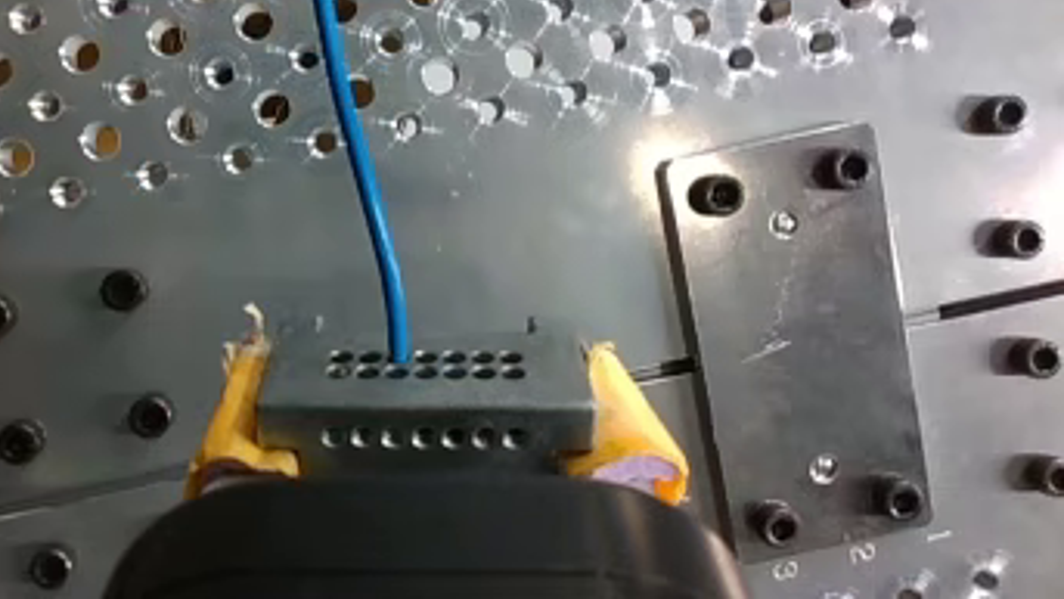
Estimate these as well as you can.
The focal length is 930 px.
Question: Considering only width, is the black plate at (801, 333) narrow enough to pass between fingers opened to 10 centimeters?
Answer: Yes.

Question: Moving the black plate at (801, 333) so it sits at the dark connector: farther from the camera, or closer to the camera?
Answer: Closer.

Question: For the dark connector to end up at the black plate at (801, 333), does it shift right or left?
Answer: Right.

